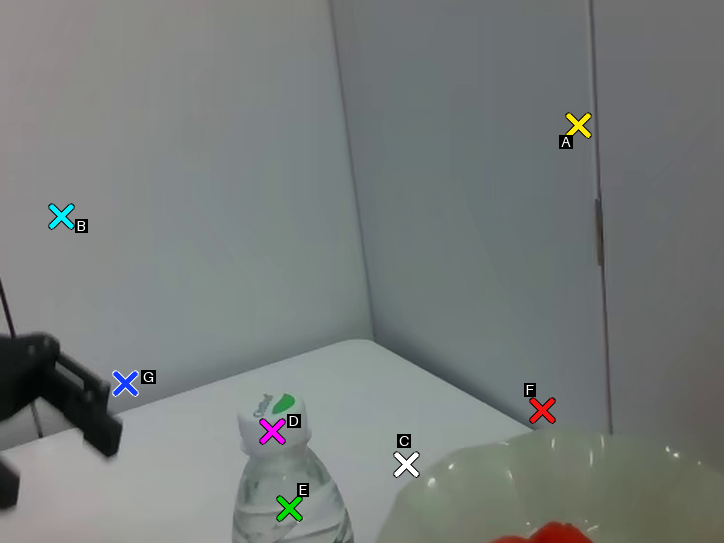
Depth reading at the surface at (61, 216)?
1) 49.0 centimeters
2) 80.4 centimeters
2) 80.4 centimeters
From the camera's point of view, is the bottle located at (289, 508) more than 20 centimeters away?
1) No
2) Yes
2) Yes
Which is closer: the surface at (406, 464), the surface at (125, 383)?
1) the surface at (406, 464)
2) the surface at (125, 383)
1) the surface at (406, 464)
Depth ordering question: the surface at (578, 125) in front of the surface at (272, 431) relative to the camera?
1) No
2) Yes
1) No
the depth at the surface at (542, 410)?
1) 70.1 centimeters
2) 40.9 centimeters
1) 70.1 centimeters
